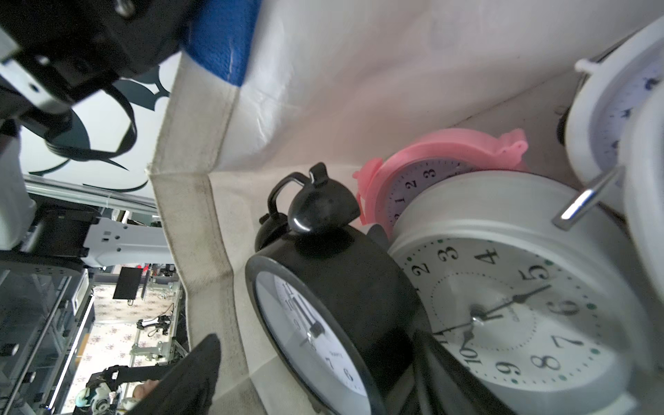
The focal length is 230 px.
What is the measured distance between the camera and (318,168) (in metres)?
0.103

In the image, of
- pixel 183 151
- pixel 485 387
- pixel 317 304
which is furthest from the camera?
pixel 183 151

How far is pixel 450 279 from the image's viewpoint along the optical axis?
0.105 meters

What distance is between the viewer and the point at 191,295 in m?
0.141

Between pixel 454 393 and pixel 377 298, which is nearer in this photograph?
pixel 454 393

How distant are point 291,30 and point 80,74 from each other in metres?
0.093

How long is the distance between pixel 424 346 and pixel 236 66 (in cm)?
12.9

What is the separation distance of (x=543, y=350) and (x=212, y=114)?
176 millimetres

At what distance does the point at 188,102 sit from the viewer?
0.111 metres

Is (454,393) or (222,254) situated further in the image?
(222,254)

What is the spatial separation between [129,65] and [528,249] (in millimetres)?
173

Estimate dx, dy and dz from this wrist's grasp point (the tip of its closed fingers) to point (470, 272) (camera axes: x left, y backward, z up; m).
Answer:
(-0.063, -0.005, 0.025)

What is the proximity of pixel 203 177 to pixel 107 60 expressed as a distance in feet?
0.204

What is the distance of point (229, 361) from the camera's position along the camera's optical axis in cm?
15.0

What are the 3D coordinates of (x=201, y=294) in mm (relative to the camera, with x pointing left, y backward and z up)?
(76, -145, -50)

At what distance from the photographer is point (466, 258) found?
3.87 inches

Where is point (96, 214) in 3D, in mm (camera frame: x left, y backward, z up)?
(363, -372, -10)

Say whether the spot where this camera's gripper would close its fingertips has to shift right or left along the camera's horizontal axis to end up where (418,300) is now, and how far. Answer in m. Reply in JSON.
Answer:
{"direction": "right", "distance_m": 0.042}

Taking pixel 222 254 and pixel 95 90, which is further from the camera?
pixel 222 254

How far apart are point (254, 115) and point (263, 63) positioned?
26 millimetres

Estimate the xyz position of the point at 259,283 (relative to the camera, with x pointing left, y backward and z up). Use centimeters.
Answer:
(3.3, -12.3, -3.7)

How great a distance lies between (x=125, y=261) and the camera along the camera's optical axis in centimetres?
37.4

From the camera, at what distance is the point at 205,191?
143 mm

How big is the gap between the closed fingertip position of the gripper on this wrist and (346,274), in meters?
0.027

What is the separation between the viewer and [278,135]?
0.139 meters

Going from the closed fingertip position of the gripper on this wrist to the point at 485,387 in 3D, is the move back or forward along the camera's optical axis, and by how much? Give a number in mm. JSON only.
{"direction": "back", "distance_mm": 31}

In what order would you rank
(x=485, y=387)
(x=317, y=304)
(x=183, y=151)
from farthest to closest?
(x=183, y=151)
(x=317, y=304)
(x=485, y=387)
